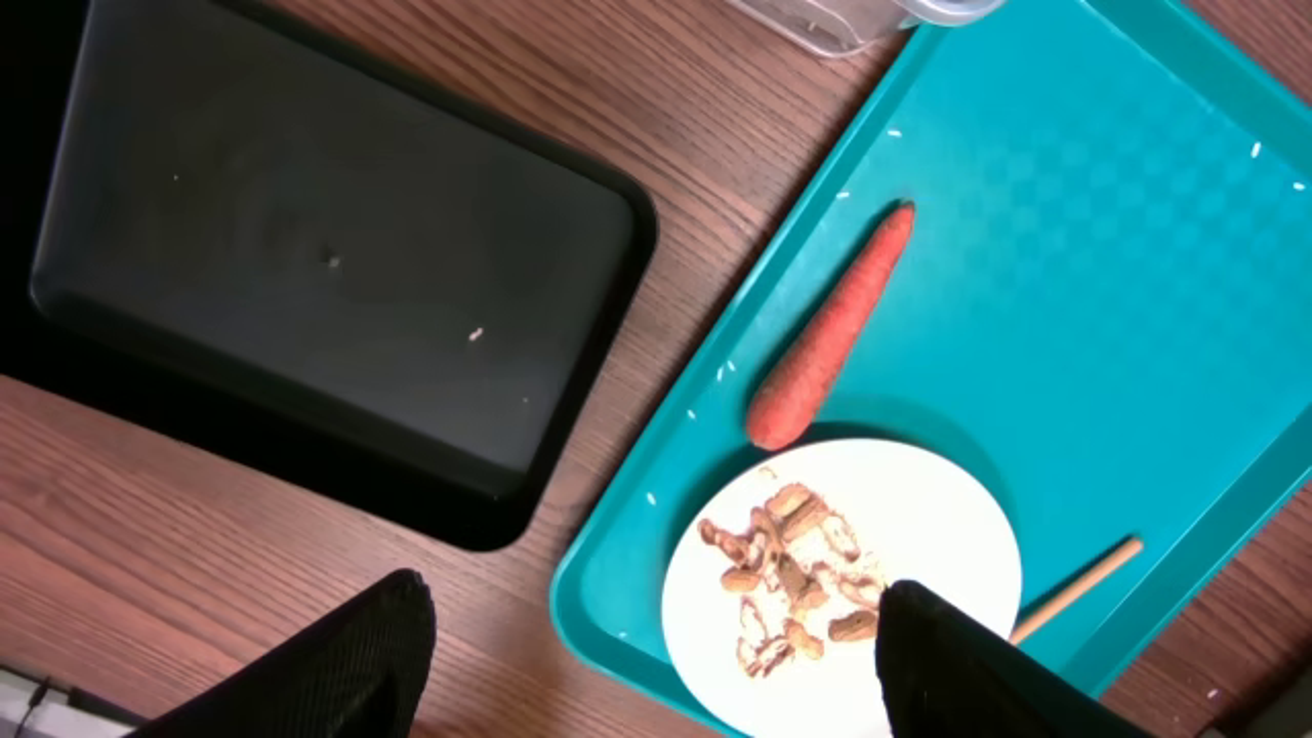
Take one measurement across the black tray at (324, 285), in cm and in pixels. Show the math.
Actual size ~ 19.3 cm
Opposite edges: (206, 447), (356, 52)
Apparent size = sqrt((356 - 206)**2 + (447 - 52)**2) = 423 px
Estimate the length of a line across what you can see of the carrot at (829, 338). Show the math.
Actual size ~ 12.8 cm
Opposite edges: (758, 446), (913, 212)
Apparent size = sqrt((913 - 758)**2 + (446 - 212)**2) = 281 px
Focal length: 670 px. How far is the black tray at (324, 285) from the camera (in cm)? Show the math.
Distance = focal length * actual size / apparent size = 670 * 19.3 / 423 = 30.6 cm
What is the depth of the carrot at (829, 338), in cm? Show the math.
Distance = focal length * actual size / apparent size = 670 * 12.8 / 281 = 30.5 cm
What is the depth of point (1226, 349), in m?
0.333
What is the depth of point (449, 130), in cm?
29.5
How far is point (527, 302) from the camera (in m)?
0.317
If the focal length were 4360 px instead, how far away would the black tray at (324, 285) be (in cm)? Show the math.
Distance = focal length * actual size / apparent size = 4360 * 19.3 / 423 = 198.9 cm
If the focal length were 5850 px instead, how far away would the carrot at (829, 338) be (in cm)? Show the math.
Distance = focal length * actual size / apparent size = 5850 * 12.8 / 281 = 266.5 cm
